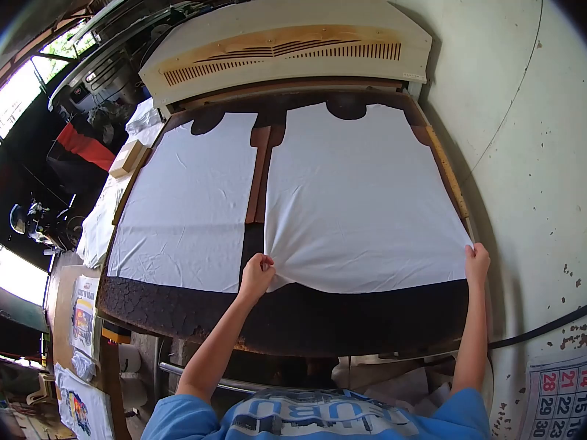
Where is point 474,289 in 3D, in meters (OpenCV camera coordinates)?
(0.390, 0.143, 0.350)

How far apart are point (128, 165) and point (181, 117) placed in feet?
2.17

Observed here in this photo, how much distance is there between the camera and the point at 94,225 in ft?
3.10

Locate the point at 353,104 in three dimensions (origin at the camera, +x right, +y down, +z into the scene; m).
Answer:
(0.250, -0.489, 0.836)

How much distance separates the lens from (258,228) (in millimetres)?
593

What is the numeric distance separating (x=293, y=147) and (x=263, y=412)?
0.72m

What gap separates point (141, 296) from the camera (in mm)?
546

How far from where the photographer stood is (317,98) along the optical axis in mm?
873

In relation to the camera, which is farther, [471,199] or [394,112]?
[394,112]

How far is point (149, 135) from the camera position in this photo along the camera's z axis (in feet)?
4.58

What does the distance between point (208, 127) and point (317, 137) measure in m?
0.49

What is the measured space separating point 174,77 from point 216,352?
119.2 cm

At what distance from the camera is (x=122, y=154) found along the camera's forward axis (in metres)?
1.25

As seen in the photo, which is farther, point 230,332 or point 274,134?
point 274,134

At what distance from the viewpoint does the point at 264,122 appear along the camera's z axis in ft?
2.70

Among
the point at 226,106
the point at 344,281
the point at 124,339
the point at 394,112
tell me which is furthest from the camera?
the point at 226,106

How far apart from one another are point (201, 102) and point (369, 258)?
3.849 feet

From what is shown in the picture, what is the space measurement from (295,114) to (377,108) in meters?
0.34

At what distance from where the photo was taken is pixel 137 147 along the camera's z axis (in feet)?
4.26

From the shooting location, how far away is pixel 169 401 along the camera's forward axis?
0.686 ft

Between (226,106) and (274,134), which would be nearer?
(274,134)

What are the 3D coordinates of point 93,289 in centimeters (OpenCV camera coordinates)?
(-100.4, 32.6, 75.2)

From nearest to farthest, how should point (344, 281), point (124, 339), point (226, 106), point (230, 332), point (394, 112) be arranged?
point (230, 332)
point (344, 281)
point (124, 339)
point (394, 112)
point (226, 106)
